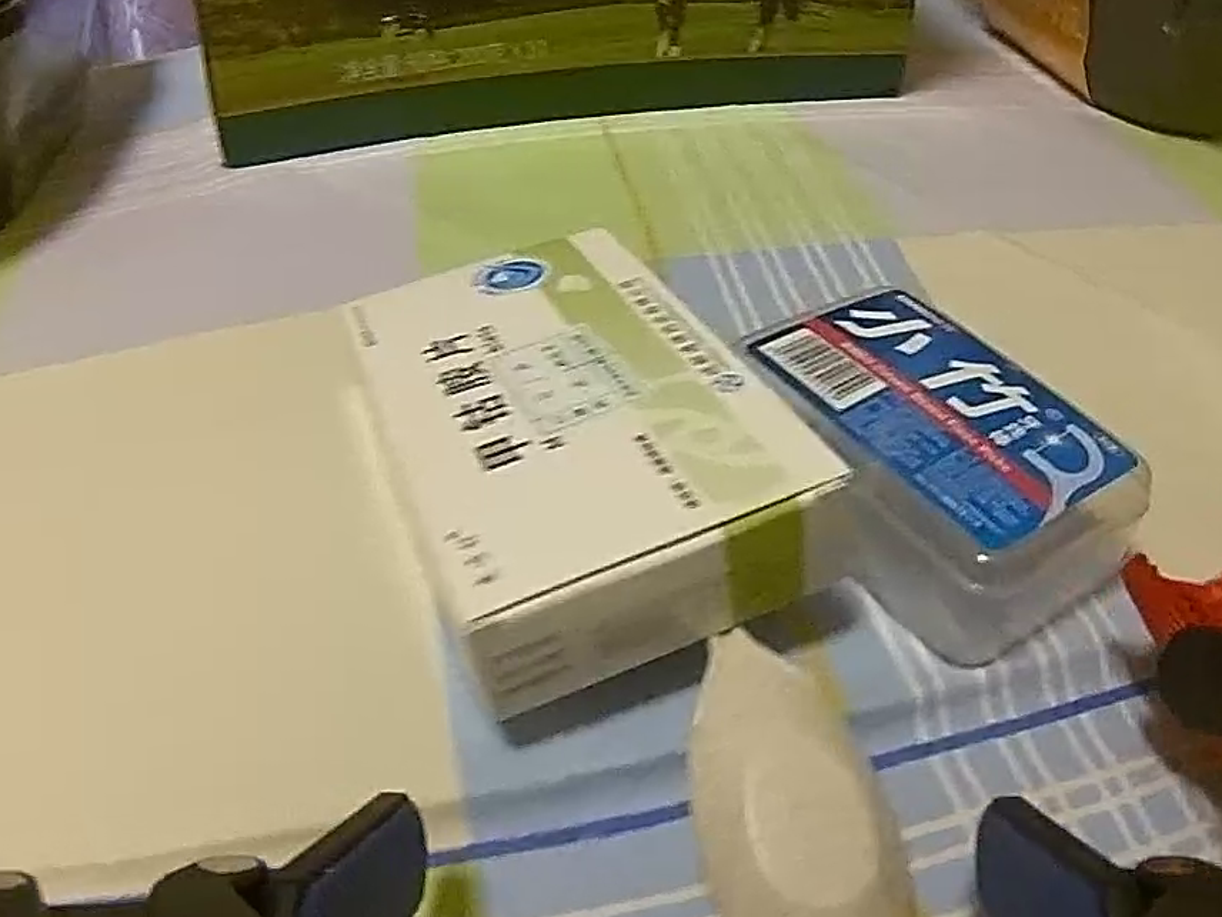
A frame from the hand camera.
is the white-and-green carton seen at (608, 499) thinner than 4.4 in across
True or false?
True.
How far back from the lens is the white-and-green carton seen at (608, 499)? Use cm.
18.1
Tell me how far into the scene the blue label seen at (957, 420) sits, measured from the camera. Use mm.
204
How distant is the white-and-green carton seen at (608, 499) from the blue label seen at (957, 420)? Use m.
0.071
